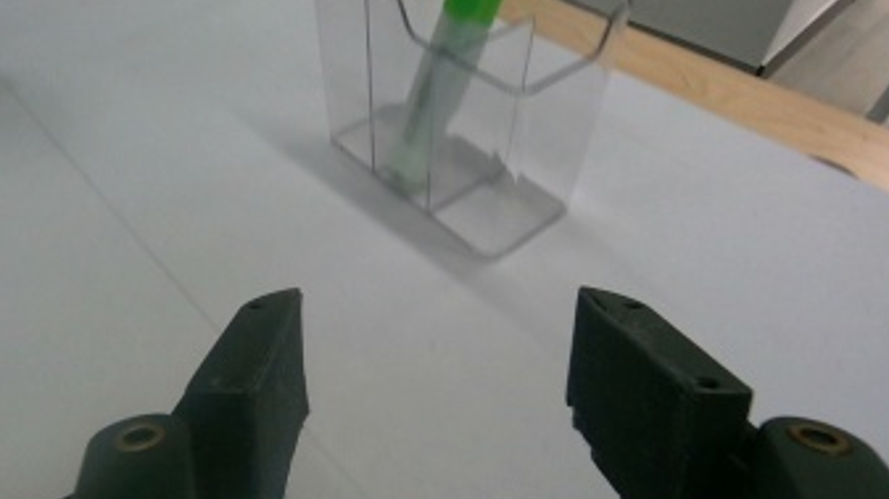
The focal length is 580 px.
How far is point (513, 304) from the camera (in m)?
0.247
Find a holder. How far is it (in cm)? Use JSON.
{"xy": [462, 112], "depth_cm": 22.1}
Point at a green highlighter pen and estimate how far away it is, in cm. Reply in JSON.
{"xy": [423, 104], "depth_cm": 23.7}
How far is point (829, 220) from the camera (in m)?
0.278
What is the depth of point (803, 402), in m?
0.215
